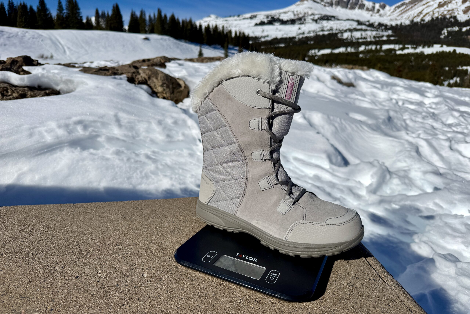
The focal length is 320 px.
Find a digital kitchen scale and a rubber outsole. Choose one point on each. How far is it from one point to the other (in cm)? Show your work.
Digital kitchen scale: pixel (251, 263), depth ≈ 45.3 cm
Rubber outsole: pixel (268, 238), depth ≈ 47.4 cm
Difference in the image plane ≈ 4.0 cm
Depth difference = 47.4 - 45.3 = 2.1 cm
Total distance = sqrt(difference in the image plane^2 + depth difference^2) = sqrt(4.0^2 + 2.1^2) = 4.5 cm
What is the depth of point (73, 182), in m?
0.74
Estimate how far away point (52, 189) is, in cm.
72.0
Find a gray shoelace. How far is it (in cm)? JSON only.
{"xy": [279, 140], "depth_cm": 49.8}
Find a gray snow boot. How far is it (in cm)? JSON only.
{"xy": [254, 159], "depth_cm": 49.0}
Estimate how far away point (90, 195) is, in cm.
73.4
